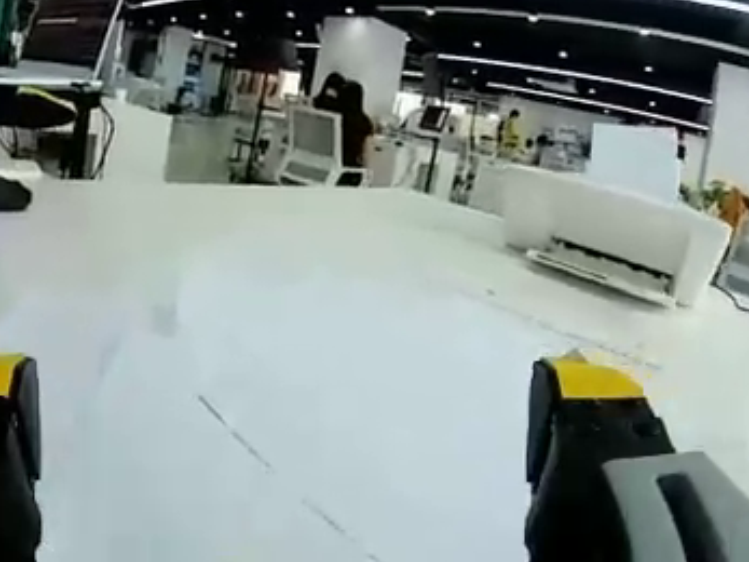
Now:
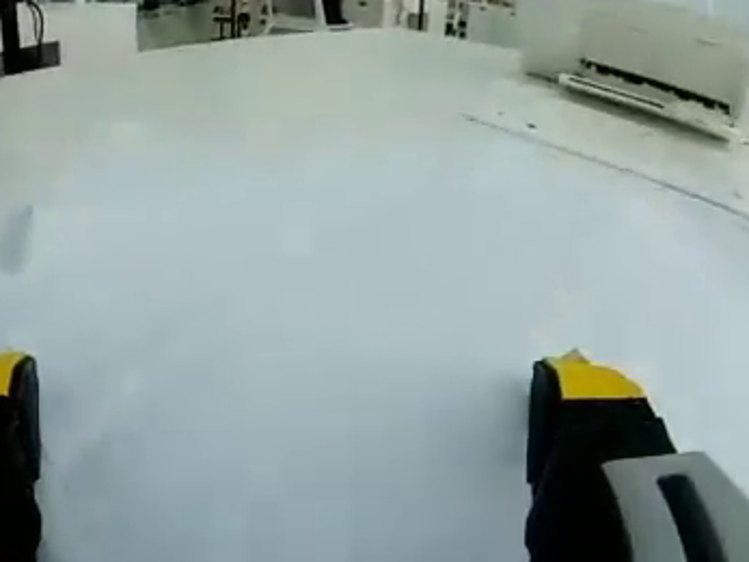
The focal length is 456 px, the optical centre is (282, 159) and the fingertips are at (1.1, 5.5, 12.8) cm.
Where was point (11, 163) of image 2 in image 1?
[111, 261]
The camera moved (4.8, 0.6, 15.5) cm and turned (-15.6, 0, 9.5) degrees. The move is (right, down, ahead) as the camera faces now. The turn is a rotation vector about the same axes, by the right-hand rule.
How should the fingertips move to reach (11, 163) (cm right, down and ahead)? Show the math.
In image 1: (111, 261)
Lens distortion: too large to triangulate
Depth: about 24.9 cm
Right of the camera: about -16.9 cm
Down from the camera: about 0.2 cm
Offset = (right, down, depth) - fingertips = (-16.9, 0.2, 24.9) - (1.1, 5.5, 12.8) = (-18.0, -5.3, 12.1) cm
Between the fingers? no
